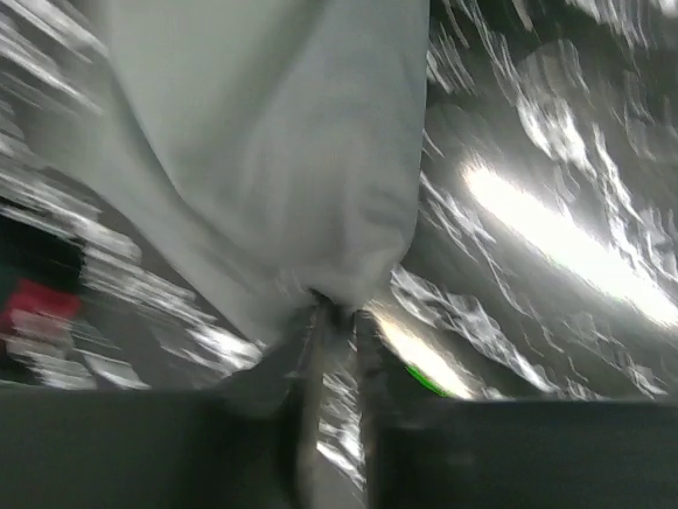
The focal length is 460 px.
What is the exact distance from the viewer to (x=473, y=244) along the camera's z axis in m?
0.37

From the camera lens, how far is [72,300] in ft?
1.42

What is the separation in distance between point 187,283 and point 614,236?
0.36 meters

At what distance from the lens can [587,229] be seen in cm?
35.0

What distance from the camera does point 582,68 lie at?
0.35 meters

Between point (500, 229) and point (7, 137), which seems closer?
point (500, 229)

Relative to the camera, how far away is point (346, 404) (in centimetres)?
39.1

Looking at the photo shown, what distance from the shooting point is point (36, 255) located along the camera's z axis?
0.41 meters

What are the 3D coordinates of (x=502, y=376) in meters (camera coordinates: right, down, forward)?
(0.133, 0.100, 0.366)

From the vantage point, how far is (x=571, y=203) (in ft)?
1.16

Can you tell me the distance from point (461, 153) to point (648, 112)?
140mm

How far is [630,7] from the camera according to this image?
1.114ft

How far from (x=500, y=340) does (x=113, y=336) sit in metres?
0.35

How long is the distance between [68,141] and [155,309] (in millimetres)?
181

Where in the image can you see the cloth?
(261, 154)

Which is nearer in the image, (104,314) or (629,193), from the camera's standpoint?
(629,193)

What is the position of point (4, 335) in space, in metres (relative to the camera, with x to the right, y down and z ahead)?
(-0.294, 0.071, 0.397)

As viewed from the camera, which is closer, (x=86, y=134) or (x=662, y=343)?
(x=662, y=343)
